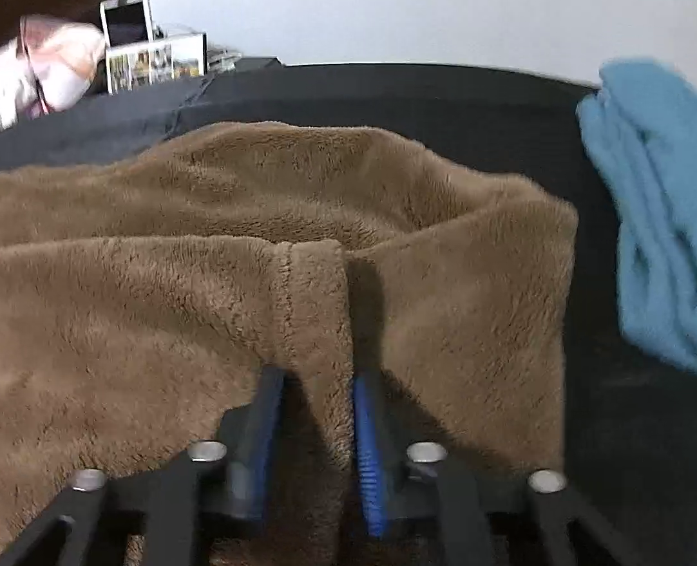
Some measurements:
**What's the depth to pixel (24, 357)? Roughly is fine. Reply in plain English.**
Pixel (24, 357) appears at a camera distance of 12 cm.

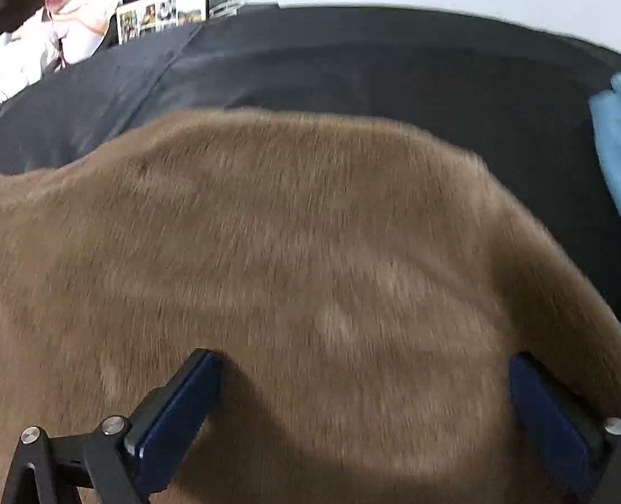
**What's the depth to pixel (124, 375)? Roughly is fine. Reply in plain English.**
Pixel (124, 375) appears at a camera distance of 11 cm.

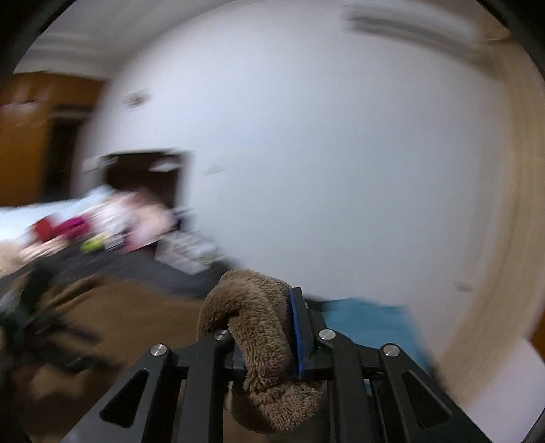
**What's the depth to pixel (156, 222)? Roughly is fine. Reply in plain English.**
Pixel (156, 222) appears at a camera distance of 118 cm.

